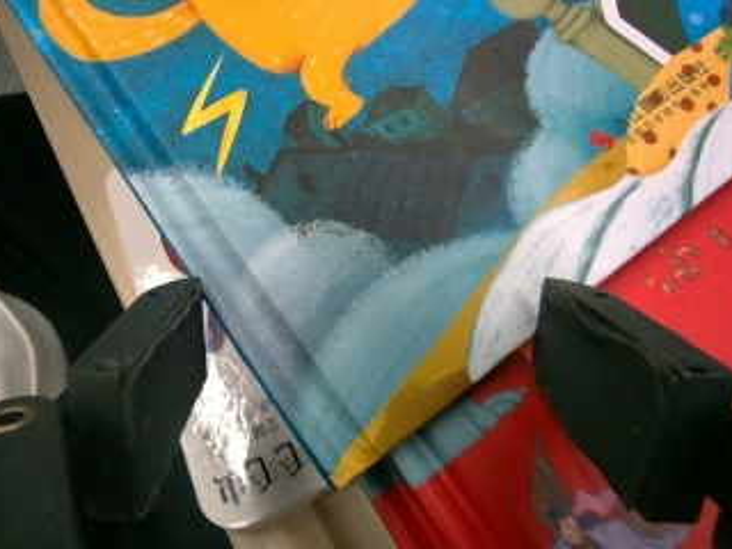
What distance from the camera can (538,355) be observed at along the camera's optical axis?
3.58 inches

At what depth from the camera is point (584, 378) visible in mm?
78

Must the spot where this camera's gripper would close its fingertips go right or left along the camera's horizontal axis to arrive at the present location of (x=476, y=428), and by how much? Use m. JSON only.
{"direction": "right", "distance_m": 0.021}

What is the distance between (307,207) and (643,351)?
65mm

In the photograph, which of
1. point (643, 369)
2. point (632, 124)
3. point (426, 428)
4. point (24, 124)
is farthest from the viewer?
point (24, 124)

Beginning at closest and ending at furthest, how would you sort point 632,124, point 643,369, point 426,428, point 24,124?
point 643,369 < point 426,428 < point 632,124 < point 24,124

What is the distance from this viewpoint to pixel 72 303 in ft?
0.72

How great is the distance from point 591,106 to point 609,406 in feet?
0.24

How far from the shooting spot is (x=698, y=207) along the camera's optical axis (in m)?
0.11

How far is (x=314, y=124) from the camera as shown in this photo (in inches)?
4.37

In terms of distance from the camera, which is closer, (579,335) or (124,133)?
(579,335)

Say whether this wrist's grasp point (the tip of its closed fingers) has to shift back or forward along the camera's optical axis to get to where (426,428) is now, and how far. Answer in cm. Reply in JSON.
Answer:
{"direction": "back", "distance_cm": 2.1}

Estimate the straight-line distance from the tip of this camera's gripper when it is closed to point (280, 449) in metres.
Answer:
0.04

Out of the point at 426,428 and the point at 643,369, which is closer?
the point at 643,369

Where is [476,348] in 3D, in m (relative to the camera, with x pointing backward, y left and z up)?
(-0.095, -0.020, -0.014)

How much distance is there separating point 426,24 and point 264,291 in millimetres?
82

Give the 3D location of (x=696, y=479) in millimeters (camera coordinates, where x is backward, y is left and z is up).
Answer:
(-66, -41, -26)

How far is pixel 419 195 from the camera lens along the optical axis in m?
0.10

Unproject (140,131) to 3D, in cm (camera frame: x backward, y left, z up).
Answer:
(-10.6, 5.0, 3.2)

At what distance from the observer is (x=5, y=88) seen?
1099 mm

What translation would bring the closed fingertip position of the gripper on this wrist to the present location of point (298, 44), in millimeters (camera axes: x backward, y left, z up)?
(-7, 16, 62)

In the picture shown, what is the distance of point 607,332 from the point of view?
0.07 metres

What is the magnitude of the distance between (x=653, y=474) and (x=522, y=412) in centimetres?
2.9

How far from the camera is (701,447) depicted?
0.211 ft

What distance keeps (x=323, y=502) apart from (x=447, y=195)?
79mm

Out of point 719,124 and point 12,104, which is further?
point 12,104

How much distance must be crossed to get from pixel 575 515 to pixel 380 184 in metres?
0.07
